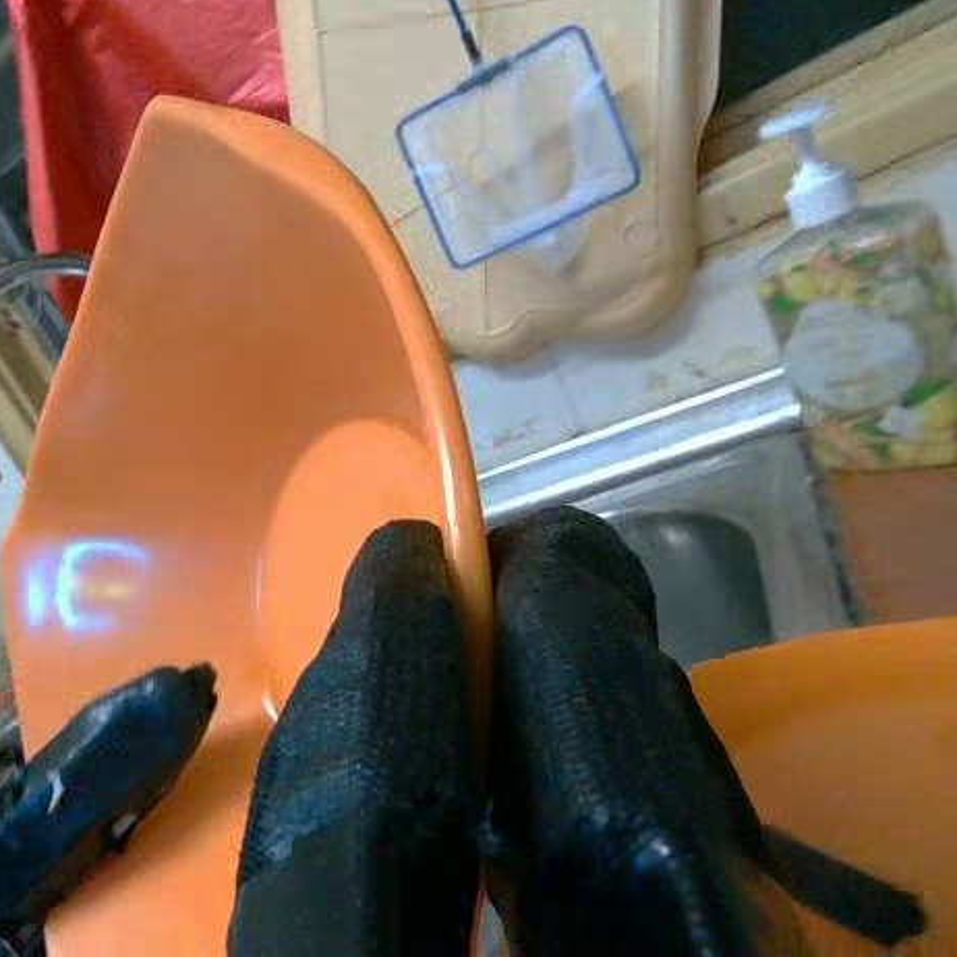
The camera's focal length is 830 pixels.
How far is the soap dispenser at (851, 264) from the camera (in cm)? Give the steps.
True size ≈ 18.1 cm
Opposite edges: (803, 108), (914, 466)
Size in pixels = √((914 - 803)² + (466 - 108)²) = 375 px
Depth = focal length × true size / size in pixels = 830 × 18.1 / 375 = 40.1 cm
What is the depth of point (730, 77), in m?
0.532
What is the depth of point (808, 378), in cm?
42.7
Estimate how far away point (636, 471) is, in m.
0.557
